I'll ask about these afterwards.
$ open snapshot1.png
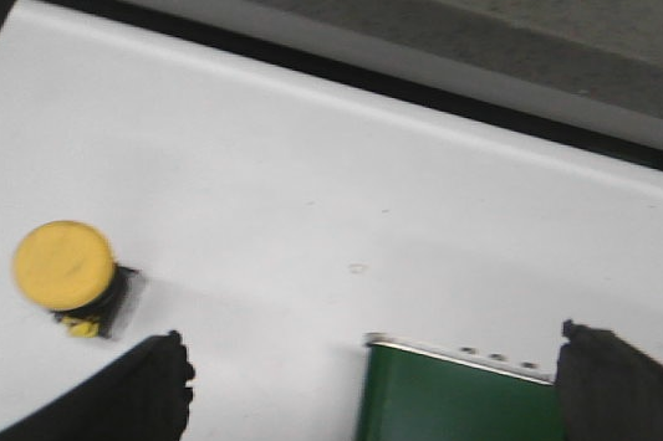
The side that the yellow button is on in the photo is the left.
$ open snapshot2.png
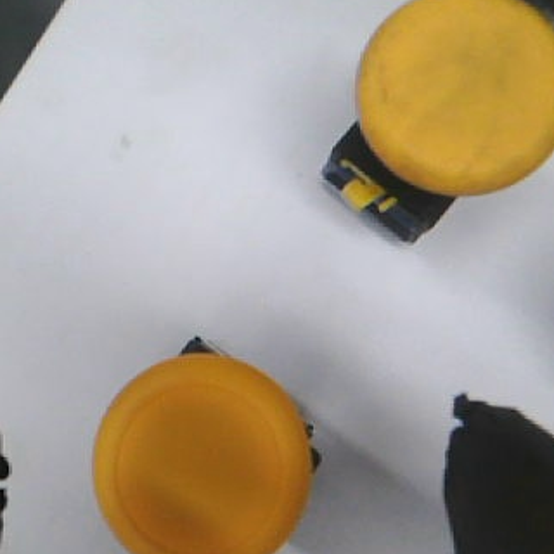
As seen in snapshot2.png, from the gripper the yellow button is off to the right.
